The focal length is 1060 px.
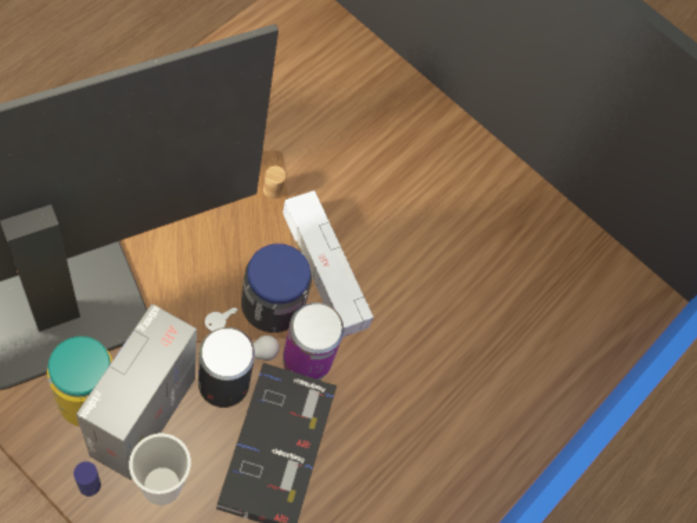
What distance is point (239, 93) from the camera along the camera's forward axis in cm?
109.6

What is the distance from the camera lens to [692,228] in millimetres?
1398

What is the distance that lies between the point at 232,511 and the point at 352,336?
28.2 cm

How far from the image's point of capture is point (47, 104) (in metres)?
0.966

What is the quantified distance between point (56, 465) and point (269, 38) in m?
0.603

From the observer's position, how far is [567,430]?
4.602 ft

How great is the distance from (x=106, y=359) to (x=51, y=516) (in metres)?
0.955

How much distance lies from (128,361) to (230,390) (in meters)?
0.160

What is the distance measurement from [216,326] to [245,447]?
175 millimetres

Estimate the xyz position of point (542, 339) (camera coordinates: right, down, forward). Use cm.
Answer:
(26.6, 10.6, 145.2)

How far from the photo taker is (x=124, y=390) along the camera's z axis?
1.153 metres

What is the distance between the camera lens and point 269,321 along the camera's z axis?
135.6 cm

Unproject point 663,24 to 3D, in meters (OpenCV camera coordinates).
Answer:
(0.363, -0.274, 1.216)

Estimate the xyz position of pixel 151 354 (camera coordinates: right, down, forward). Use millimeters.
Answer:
(-218, 103, 1174)

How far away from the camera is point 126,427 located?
1.137 metres

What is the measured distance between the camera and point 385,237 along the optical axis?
4.866 ft

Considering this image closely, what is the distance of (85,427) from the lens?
117.1 cm
